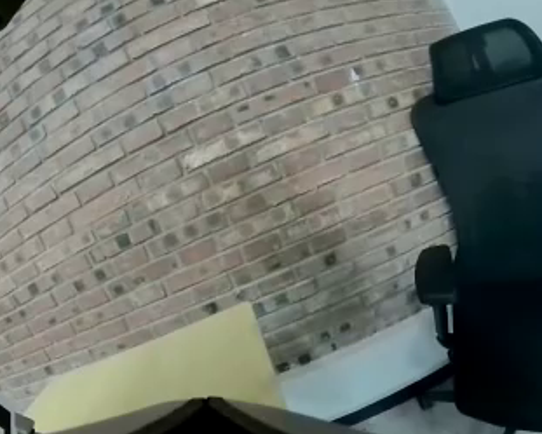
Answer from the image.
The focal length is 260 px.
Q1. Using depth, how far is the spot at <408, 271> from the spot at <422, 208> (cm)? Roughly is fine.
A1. 21 centimetres

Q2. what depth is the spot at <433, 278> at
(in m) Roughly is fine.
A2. 0.53 metres

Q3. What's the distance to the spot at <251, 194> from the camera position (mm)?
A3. 731 millimetres

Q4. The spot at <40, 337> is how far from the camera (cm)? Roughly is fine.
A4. 62 centimetres

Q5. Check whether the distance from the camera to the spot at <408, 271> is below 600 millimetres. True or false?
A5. False

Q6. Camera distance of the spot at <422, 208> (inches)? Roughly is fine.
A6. 33 inches

